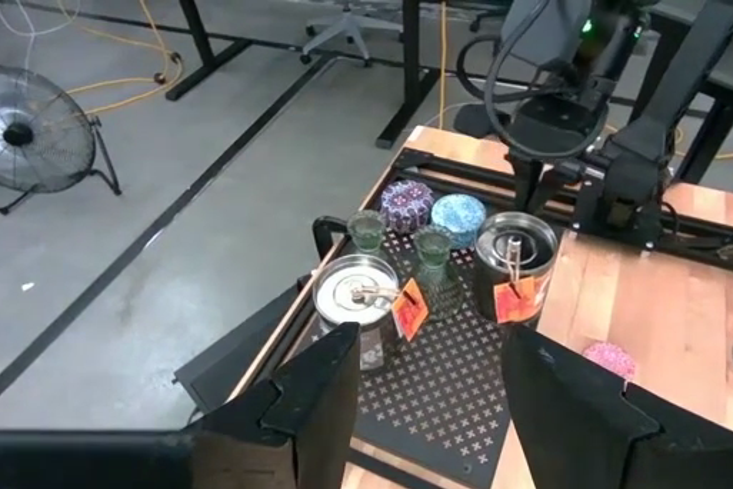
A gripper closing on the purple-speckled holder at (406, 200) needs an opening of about 5.8 cm.
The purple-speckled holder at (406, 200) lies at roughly 54.3 cm from the camera.
